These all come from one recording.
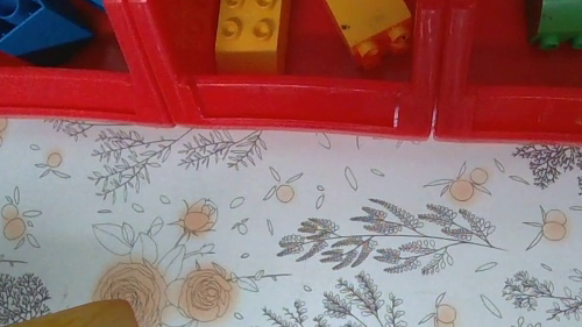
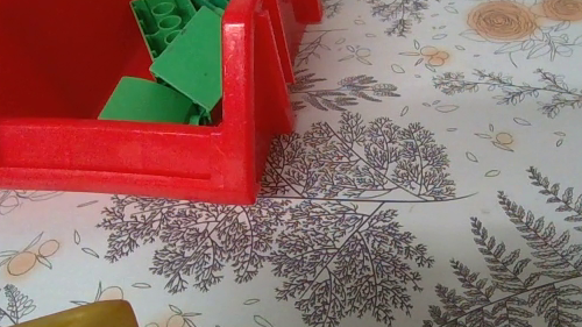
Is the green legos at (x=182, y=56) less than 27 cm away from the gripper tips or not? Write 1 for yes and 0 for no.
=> 1
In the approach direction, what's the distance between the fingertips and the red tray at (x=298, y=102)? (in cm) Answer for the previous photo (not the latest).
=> 12.0
